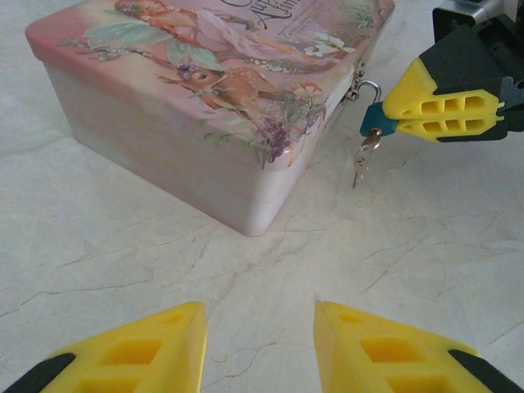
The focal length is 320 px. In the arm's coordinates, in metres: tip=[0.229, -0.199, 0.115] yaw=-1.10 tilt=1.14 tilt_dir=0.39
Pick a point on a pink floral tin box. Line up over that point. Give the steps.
Pink floral tin box: pixel (210, 97)
Going straight down, the gripper lands at: (229, 379)
Error right in the image ≈ -0.024 m
Error up in the image ≈ 0.116 m
Image right, in the arm's axes = (cos(yaw), sin(yaw)) = (cos(-1.10), sin(-1.10)) = (0.454, -0.891)
Image up, in the arm's axes = (-sin(yaw), cos(yaw)) = (0.891, 0.454)
Move = error right · image right + error up · image up = -0.024 · (0.454, -0.891) + 0.116 · (0.891, 0.454) = (0.092, 0.074) m
Goal = tip + move = (0.229, -0.199) + (0.092, 0.074) = (0.321, -0.125) m
Distance to move = √(0.092² + 0.074²) = 0.118 m
Already lined up (within 0.02 m)? 0.118 ≥ 0.02, so no
